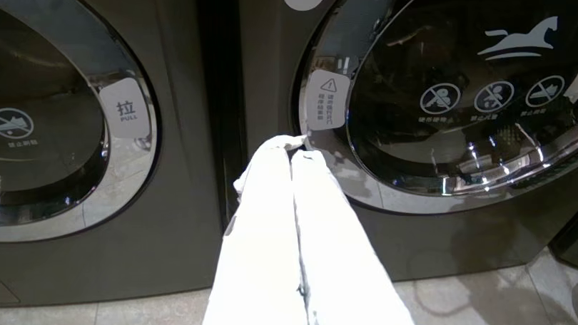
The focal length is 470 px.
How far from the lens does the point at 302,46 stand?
0.568m

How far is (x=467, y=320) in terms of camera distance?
104.8cm

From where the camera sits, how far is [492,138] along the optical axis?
0.756m

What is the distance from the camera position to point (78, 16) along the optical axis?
49.7 centimetres

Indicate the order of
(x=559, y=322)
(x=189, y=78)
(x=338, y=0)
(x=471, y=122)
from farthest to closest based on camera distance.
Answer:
1. (x=559, y=322)
2. (x=471, y=122)
3. (x=189, y=78)
4. (x=338, y=0)

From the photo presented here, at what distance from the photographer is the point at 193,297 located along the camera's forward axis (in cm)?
104.6

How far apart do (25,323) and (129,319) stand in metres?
0.235

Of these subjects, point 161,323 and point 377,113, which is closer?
point 377,113

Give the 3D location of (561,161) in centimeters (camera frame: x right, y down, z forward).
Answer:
(43.9, -0.1, 81.0)

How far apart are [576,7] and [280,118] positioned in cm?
37.5

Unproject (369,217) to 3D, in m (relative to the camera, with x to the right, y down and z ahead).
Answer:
(0.139, 0.099, 0.862)

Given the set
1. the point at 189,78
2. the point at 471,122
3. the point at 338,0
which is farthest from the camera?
the point at 471,122

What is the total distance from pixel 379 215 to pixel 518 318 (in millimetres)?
460

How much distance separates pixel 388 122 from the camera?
693mm

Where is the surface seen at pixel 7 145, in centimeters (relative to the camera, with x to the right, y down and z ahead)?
(-39.6, -2.4, 62.5)

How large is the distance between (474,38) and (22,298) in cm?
97.9

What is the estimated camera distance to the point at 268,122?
671 millimetres

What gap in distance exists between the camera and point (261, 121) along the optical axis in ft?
2.211

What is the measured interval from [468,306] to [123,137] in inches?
33.04

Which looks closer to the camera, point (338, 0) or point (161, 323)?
point (338, 0)

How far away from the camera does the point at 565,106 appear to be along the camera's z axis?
726mm

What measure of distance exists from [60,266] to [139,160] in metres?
0.359

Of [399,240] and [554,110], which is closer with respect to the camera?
[554,110]
